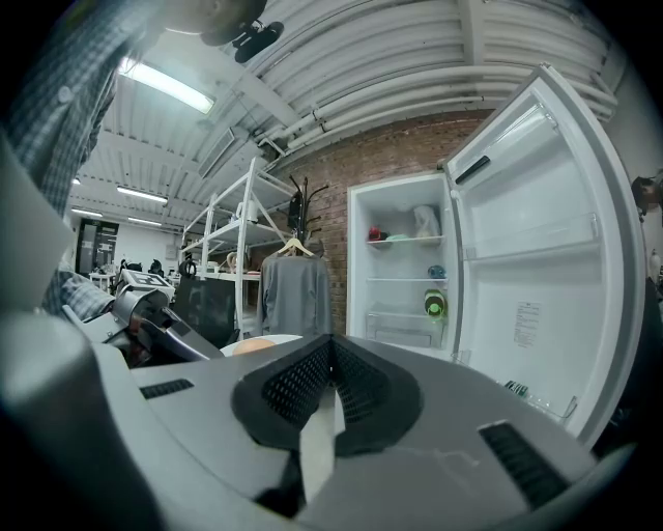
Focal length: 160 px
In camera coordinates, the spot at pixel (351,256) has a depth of 28.3 inches.
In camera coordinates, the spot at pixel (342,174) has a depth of 56.8 inches.
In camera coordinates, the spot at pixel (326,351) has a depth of 3.8 inches.
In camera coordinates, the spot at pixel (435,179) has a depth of 21.5 inches.
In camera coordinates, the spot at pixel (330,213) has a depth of 58.3 inches.
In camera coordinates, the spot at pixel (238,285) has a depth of 40.2 inches.
